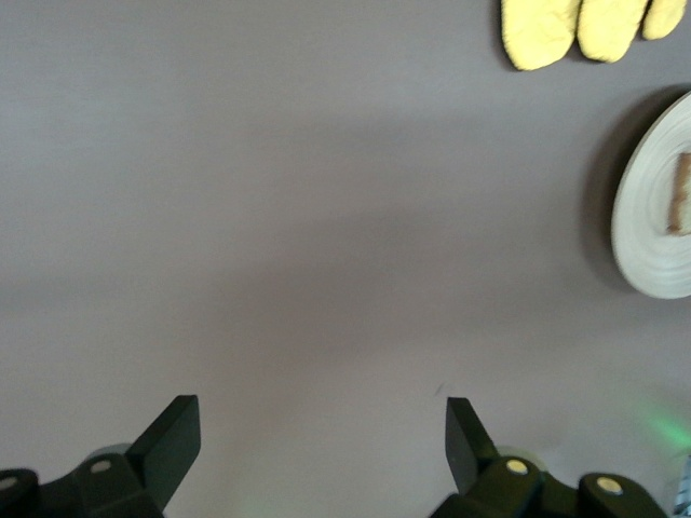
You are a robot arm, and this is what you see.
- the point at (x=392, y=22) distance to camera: 42 cm
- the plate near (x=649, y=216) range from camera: 60 cm
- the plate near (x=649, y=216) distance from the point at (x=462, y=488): 64 cm
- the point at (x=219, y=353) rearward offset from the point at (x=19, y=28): 14 cm
